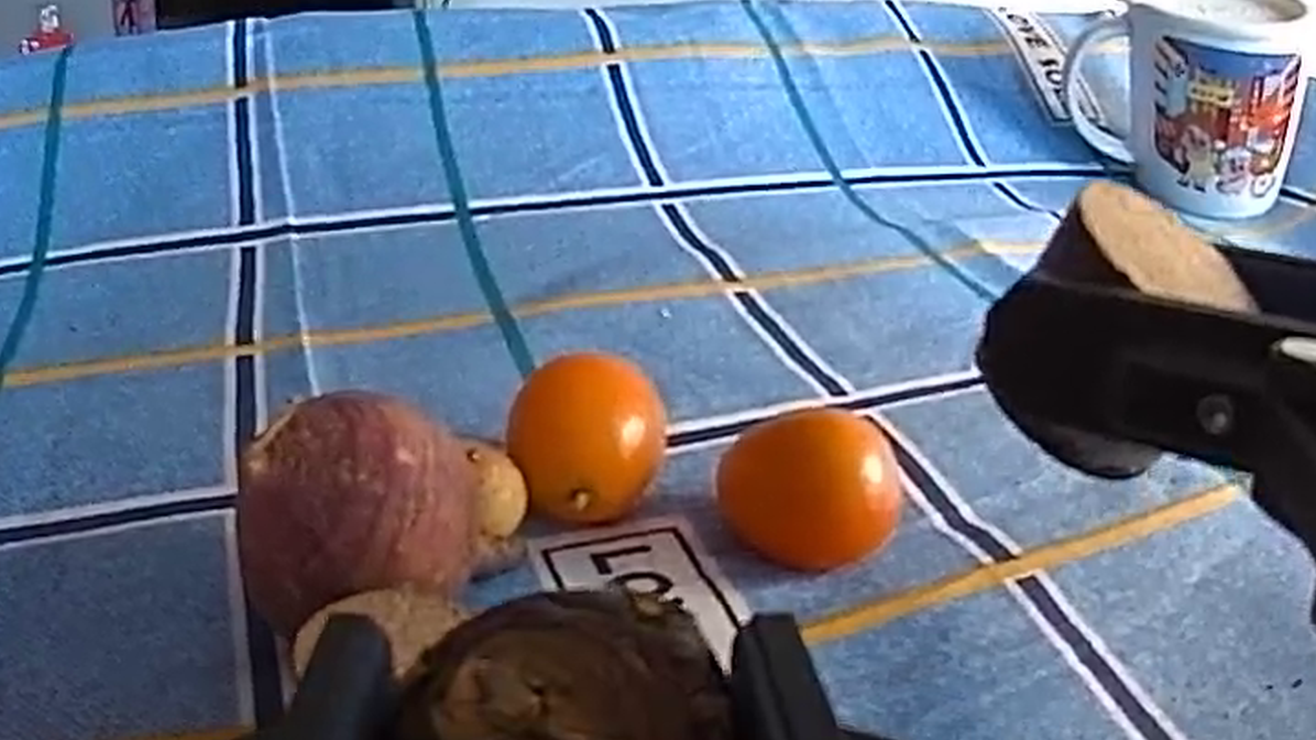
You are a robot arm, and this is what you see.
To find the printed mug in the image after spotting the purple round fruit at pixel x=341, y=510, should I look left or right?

right

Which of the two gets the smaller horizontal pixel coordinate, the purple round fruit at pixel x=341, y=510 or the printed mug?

the purple round fruit

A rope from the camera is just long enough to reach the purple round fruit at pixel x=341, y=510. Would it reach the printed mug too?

no

